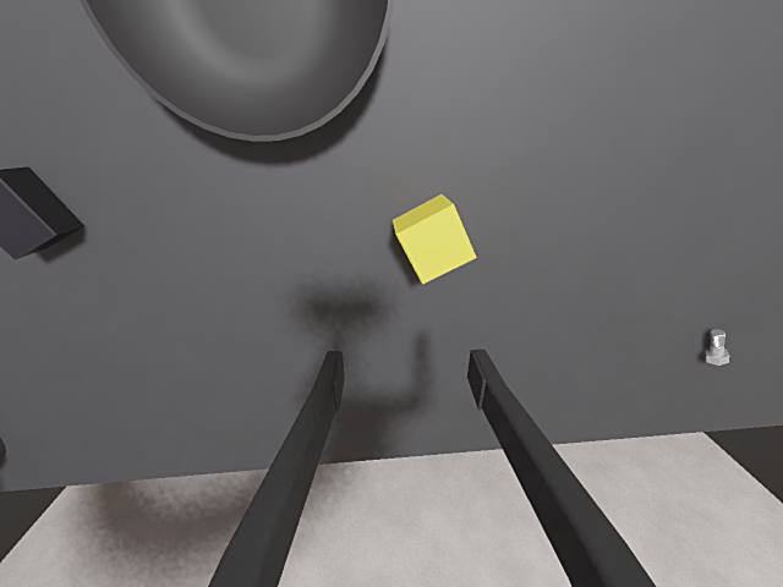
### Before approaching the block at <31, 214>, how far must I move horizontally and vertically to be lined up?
left 23.3 cm; up 5.8 cm

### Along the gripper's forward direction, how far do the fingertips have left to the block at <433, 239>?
7.3 cm

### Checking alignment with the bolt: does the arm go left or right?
right

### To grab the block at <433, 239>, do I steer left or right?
right

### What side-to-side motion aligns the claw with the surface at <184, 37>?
left 12.3 cm

